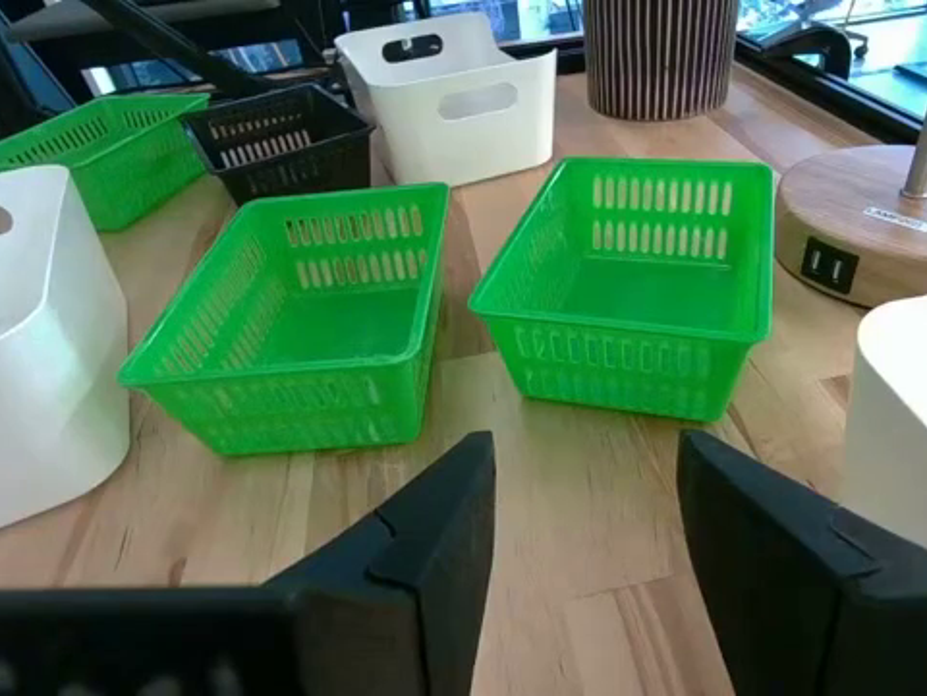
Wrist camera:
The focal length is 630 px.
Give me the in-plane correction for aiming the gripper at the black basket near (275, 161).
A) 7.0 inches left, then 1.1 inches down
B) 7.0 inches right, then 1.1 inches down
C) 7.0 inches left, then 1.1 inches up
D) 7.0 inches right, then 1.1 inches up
C)
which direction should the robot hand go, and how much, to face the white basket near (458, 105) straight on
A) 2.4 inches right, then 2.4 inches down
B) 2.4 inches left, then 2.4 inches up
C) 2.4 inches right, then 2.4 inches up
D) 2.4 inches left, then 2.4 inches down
B)
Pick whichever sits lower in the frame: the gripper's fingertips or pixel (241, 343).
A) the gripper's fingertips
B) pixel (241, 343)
A)
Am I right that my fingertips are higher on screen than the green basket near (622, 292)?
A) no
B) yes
A)
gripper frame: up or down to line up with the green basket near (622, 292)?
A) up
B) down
B)
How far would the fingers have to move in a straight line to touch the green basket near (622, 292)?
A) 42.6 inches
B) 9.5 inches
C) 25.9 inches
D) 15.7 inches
B)
